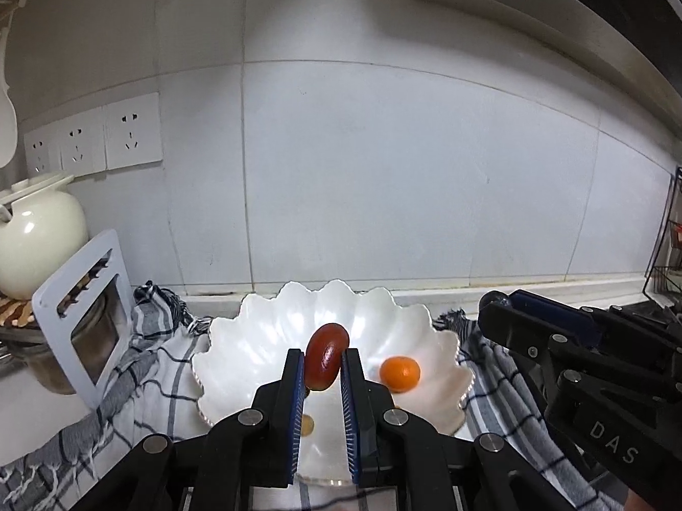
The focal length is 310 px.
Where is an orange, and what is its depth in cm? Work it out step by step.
Location: (400, 373)
Edges: (379, 377), (420, 371)
Apparent size = sqrt((420 - 379)**2 + (377 - 371)**2) = 41 px
True size ~ 4.5 cm
Distance = focal length * true size / apparent size = 310 * 4.5 / 41 = 34.0 cm
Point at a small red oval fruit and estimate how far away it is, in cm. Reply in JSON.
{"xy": [326, 346], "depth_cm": 12.2}
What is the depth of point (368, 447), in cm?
6.6
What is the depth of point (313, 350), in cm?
12.0
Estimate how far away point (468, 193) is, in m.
0.399
